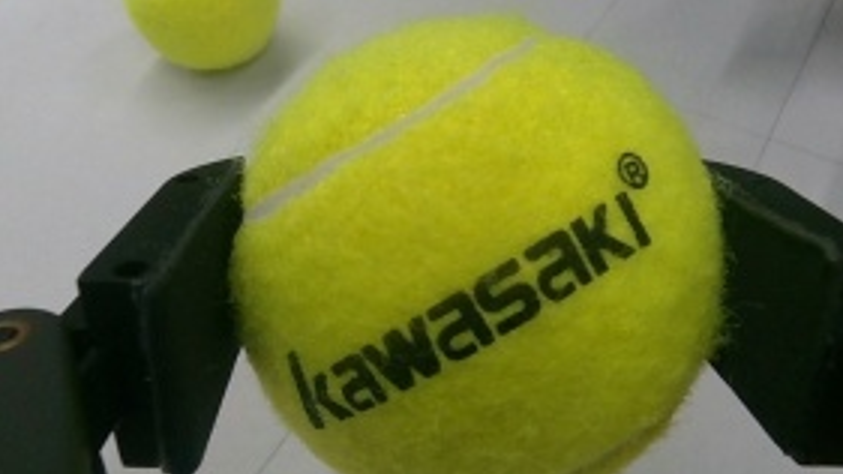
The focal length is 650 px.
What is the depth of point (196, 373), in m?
0.077
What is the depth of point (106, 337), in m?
0.069
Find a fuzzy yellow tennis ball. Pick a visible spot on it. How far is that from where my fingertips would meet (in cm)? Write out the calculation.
Where the fingertips would meet: pixel (450, 232), depth ≈ 10.8 cm
Fuzzy yellow tennis ball: pixel (478, 253), depth ≈ 5.7 cm
Forward = object depth - fingertip depth = 5.7 - 10.8 = -5.1 cm
Right of the fingertips ≈ 0.0 cm
Down from the fingertips ≈ 0.4 cm
Straight-line distance = √(forward² + right² + down²) = √((-5.1)² + 0.0² + 0.4²) = 5.1 cm
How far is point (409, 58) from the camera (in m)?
0.066
